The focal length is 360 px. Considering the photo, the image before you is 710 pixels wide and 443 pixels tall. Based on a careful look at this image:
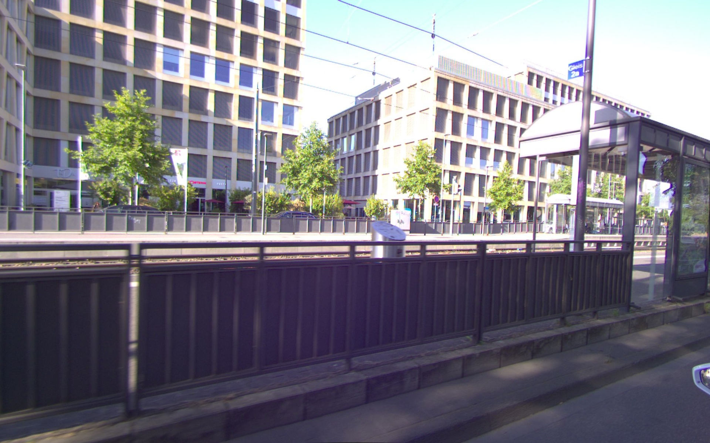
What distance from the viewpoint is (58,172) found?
36.1 metres

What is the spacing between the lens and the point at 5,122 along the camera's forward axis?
29.7m

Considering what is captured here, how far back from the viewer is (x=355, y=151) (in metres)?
62.3

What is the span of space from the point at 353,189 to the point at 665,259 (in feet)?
188

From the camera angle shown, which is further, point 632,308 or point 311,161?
point 311,161

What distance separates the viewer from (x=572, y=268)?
4.39 meters

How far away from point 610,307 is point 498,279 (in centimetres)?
237

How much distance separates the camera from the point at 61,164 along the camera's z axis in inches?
1423

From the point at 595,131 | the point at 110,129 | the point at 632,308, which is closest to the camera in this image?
the point at 632,308

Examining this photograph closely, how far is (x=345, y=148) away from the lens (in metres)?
64.6

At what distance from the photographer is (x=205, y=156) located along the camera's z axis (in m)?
42.6

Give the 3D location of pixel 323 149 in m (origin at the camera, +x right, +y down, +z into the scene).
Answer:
(-2.95, -6.09, 30.87)

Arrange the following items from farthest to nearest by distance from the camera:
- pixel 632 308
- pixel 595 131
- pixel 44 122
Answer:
pixel 44 122 > pixel 595 131 > pixel 632 308

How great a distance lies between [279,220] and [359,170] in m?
43.4

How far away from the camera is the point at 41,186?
35585 mm

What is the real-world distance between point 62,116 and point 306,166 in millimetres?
26586

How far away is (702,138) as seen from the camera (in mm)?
6728

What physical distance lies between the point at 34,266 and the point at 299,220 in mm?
11198

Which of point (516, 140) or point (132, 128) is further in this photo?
point (132, 128)

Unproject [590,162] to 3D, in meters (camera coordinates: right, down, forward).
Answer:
(4.97, -1.26, 7.76)

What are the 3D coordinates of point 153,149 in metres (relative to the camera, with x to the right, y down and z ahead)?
(-13.51, -4.76, 24.10)

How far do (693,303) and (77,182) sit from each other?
38398mm

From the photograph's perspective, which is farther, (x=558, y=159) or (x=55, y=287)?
(x=558, y=159)
